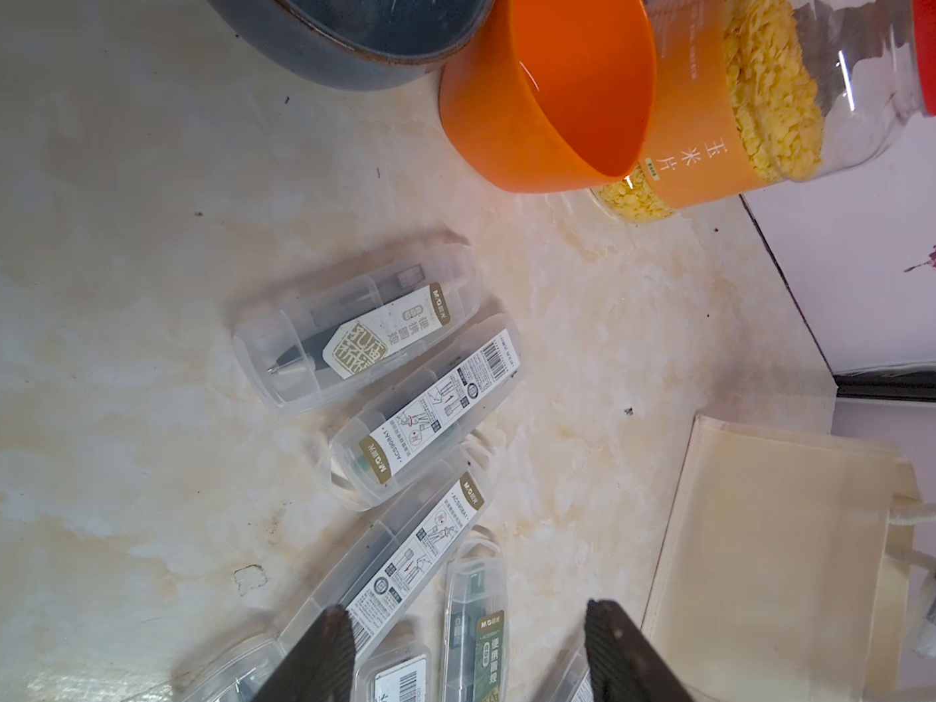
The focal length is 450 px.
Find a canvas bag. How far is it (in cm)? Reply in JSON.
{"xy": [776, 612], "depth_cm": 34.3}
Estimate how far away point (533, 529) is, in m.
0.315
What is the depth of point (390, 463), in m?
0.222
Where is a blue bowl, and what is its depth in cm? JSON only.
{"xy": [324, 51], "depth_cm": 15.6}
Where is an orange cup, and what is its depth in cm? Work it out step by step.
Position in the image: (572, 78)
Endpoints: (440, 96), (654, 96)
Size in pixels = 654 - 440 = 214 px
True size ≈ 12.3 cm
Depth = focal length * true size / size in pixels = 450 * 12.3 / 214 = 25.9 cm
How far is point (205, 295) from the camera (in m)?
0.188
